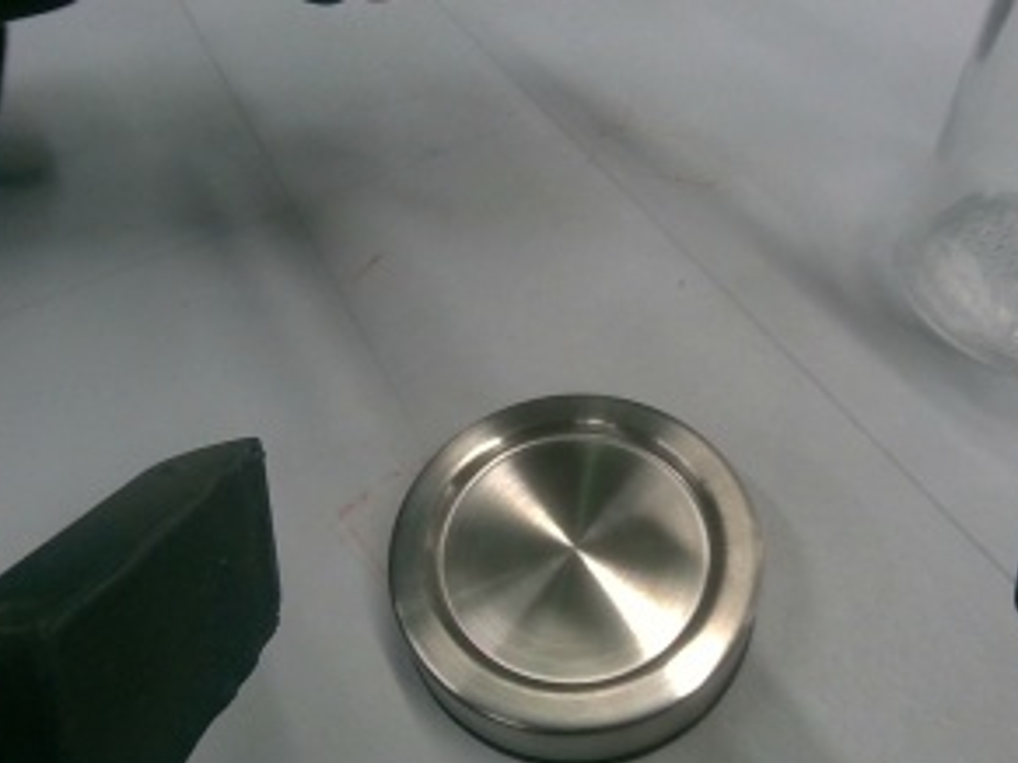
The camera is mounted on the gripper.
In camera coordinates, the brushed steel lid near (578,547) has a depth of 146 mm.
For the brushed steel lid near (578,547), the width is 68 mm.
